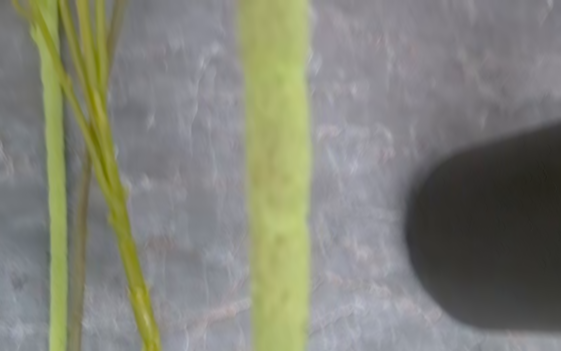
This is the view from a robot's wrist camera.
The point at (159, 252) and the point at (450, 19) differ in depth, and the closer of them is the point at (159, 252).
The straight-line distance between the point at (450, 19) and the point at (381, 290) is 6.4in.
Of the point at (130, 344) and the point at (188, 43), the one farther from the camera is the point at (188, 43).
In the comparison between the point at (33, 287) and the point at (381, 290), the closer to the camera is the point at (33, 287).
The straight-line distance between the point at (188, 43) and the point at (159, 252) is 3.8in.
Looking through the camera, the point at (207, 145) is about 8.6in away.
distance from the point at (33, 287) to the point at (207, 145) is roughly 3.7in
